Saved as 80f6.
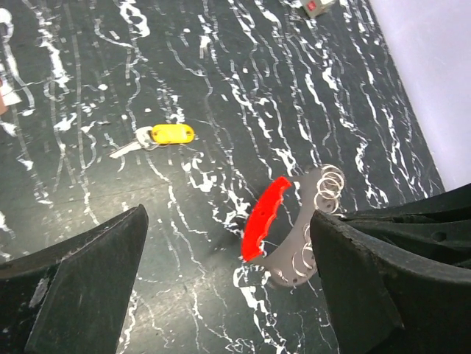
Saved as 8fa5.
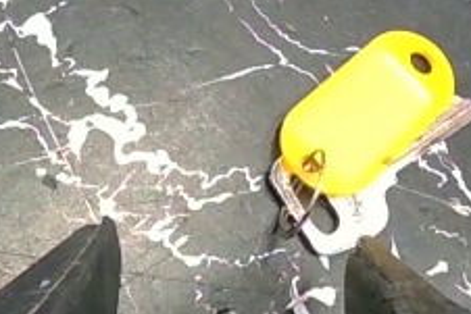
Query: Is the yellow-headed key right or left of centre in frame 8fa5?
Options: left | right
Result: right
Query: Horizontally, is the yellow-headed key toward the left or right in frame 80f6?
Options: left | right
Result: left
